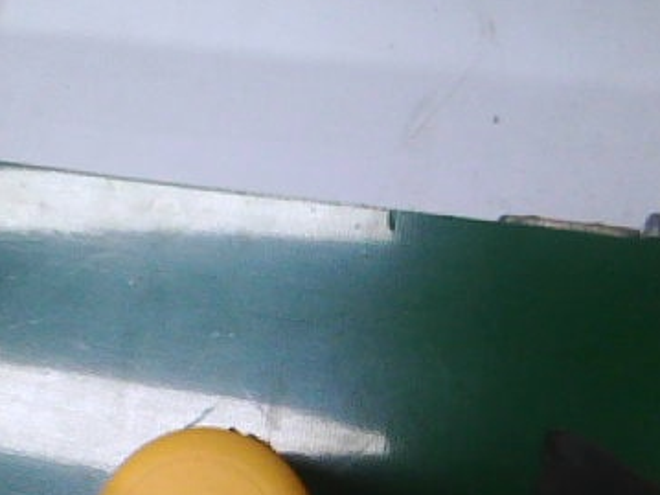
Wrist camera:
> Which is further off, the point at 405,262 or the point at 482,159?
The point at 482,159.
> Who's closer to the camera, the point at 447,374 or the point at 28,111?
The point at 447,374.
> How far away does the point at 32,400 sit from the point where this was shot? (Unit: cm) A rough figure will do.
22 cm.
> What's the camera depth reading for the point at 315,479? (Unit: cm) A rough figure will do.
21 cm.
